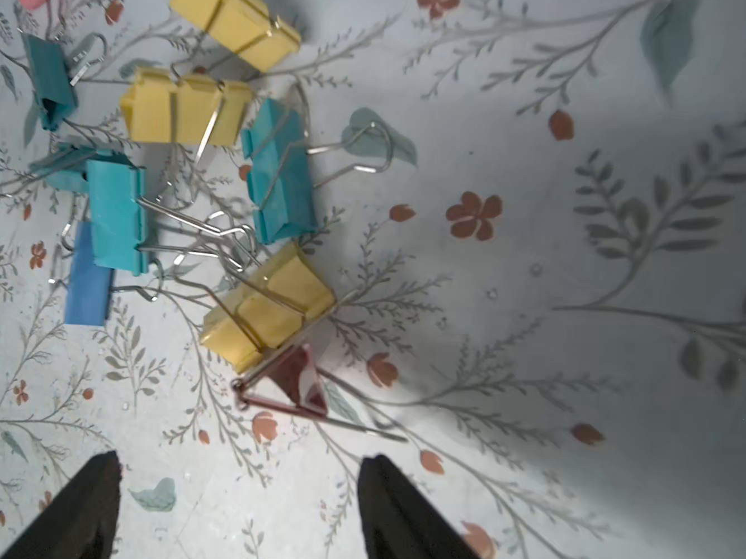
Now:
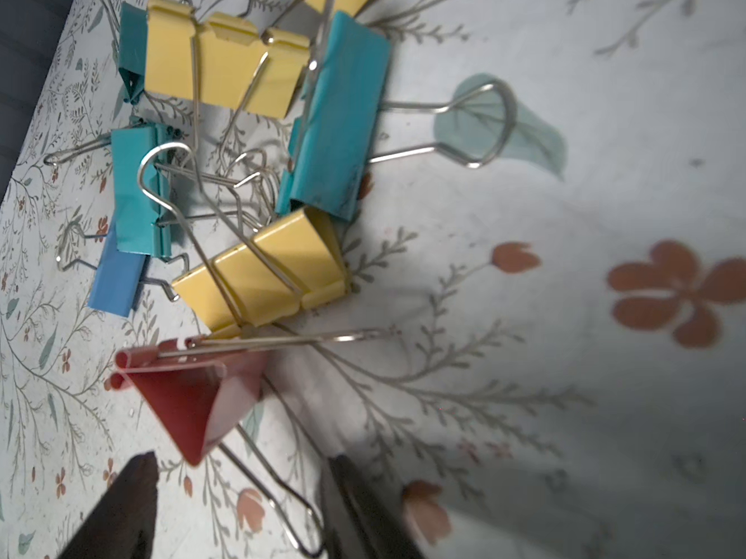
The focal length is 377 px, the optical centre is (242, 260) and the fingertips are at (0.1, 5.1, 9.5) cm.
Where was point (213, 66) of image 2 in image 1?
[185, 113]
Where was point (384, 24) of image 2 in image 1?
[295, 73]
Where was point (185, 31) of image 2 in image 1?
[166, 88]
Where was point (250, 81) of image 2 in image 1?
[211, 122]
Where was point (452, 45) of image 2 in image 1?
[343, 89]
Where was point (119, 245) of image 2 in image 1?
[96, 261]
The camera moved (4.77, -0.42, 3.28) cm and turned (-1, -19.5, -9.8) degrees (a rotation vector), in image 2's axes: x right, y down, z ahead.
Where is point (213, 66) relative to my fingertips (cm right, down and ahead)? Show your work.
Same point in image 1: (185, 113)
Lens distortion: small
With the camera's turn undone = (185, 113) rotated by (1, 19.5, 9.8) degrees = (341, 106)
Shift in x = 341 − 213 = 128 px
Pixels from centre = 341 − 242 = 99 px
Depth = (focal length × move right − pixels from centre × move ahead) / shift = (377 × 4.77 − 99 × 3.28) / 128 = (1798.29 − 324.72) / 128 = 1473.57 / 128 = 11.5 cm
Right of the camera ≈ -0.9 cm
Down from the camera ≈ -5.6 cm
From the fingertips = (right, down, depth) − fingertips = (-0.9, -5.6, 11.5) − (0.1, 5.1, 9.5) = (-1.0, -10.7, 2.0) cm
Would closing now pinch that exact spot? no
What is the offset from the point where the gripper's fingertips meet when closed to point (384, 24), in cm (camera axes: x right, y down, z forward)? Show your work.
Same point in image 1: (295, 73)
Lens distortion: small
With the camera's turn undone = (295, 73) rotated by (1, 19.5, 9.8) degrees = (477, 64)
Shift in x = 477 − 384 = 93 px
Pixels from centre = 477 − 242 = 235 px
Depth = (focal length × move right − pixels from centre × move ahead) / shift = (377 × 4.77 − 235 × 3.28) / 93 = (1798.29 − 770.8) / 93 = 1027.49 / 93 = 11.0 cm
Right of the camera ≈ 4.2 cm
Down from the camera ≈ -6.4 cm
From the fingertips = (right, down, depth) − fingertips = (4.2, -6.4, 11.0) − (0.1, 5.1, 9.5) = (4.1, -11.5, 1.5) cm
Would closing now pinch that exact spot? no
